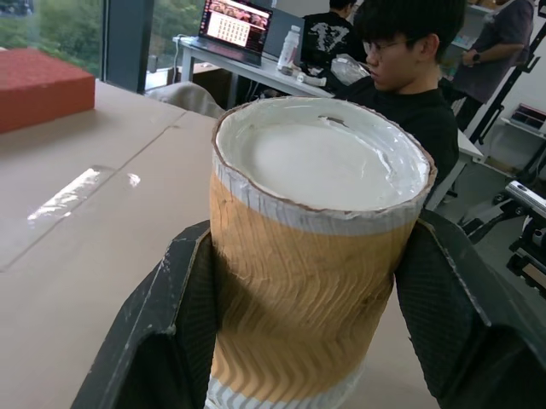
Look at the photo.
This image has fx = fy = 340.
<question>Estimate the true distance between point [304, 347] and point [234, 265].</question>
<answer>roughly 28 mm</answer>
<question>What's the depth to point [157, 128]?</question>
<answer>roughly 517 mm</answer>
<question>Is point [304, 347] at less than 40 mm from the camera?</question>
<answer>no</answer>
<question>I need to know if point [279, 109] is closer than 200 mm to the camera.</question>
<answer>yes</answer>
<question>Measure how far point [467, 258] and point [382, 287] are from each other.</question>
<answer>roughly 21 mm</answer>
